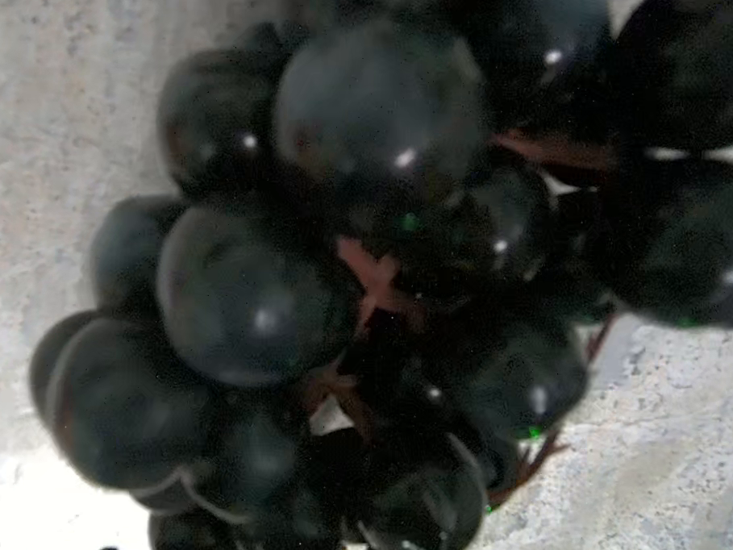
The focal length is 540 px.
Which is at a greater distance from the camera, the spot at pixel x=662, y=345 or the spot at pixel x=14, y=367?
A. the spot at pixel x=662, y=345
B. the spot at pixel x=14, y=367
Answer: A. the spot at pixel x=662, y=345
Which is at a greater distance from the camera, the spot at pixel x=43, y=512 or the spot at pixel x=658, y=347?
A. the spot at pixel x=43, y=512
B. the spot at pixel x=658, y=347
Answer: B. the spot at pixel x=658, y=347
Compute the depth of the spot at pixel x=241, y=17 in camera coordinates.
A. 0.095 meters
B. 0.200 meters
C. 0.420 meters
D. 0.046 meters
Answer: A. 0.095 meters
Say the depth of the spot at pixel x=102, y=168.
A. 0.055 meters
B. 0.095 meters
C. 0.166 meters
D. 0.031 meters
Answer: B. 0.095 meters
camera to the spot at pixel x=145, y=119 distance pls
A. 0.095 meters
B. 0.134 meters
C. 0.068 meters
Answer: A. 0.095 meters
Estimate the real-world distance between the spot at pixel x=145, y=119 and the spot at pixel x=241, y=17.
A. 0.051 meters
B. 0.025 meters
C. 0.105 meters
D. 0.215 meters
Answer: B. 0.025 meters
